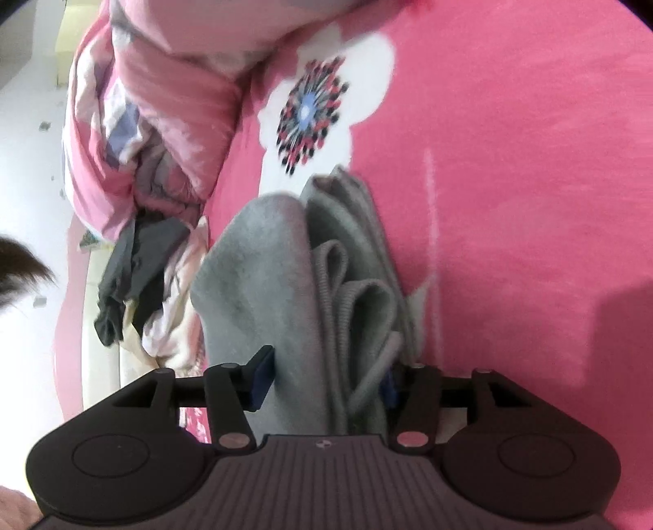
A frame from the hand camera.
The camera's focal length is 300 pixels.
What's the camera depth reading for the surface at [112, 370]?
That's 110.9 cm.
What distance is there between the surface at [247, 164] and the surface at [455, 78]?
Around 35.4 cm, point to point.
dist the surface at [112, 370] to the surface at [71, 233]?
Straight line: 76.5 cm.
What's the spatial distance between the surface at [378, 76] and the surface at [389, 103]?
It comes to 3.7 cm.
